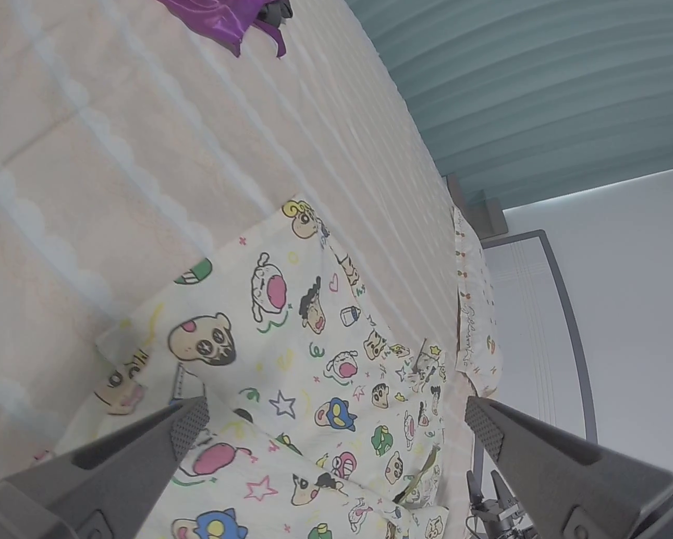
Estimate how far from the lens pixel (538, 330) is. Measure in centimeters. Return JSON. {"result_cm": 100.1}
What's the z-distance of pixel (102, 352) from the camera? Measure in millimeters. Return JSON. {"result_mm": 120}
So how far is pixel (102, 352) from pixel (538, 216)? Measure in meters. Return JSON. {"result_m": 1.903}
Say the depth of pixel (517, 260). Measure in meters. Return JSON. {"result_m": 1.272}
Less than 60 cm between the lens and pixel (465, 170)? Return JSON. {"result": false}
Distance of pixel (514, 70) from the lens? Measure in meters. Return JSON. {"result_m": 0.980}
